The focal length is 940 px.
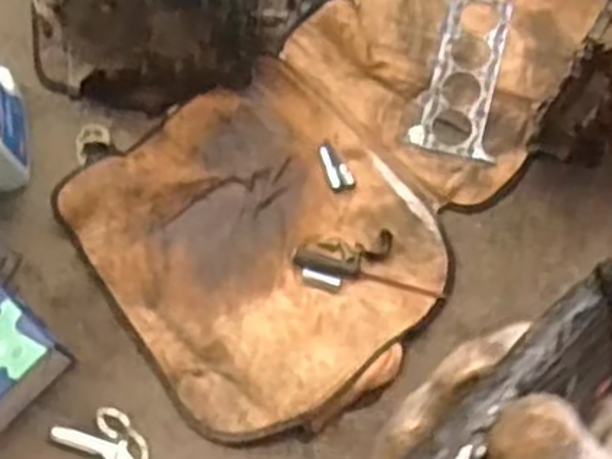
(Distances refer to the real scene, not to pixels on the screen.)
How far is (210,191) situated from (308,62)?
287mm

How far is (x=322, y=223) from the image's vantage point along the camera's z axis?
1.55 meters

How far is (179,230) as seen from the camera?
1548 mm

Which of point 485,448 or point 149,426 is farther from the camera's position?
point 149,426

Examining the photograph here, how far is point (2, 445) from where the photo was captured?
147.8 centimetres

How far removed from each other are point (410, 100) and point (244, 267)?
1.334ft

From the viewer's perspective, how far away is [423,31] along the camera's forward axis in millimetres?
1651

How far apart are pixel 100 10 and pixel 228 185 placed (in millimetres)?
357

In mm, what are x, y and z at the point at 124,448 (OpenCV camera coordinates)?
(-278, 335, 1469)

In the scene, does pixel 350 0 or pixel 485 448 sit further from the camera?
pixel 350 0

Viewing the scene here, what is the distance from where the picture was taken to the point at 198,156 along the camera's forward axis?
5.273 ft

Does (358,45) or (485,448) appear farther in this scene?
(358,45)

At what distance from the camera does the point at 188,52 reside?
1.58 metres

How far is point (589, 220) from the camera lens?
1.56 meters

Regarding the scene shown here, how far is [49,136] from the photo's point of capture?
64.35 inches

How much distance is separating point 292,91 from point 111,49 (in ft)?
1.03

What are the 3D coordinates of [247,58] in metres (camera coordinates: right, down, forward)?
(-0.100, -0.292, 1.594)

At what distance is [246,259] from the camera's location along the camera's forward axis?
1.54 metres

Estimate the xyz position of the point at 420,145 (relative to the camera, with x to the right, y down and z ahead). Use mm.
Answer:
(194, -143, 1588)

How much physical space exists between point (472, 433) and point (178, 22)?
4.526 feet

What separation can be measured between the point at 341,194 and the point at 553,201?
0.35 m
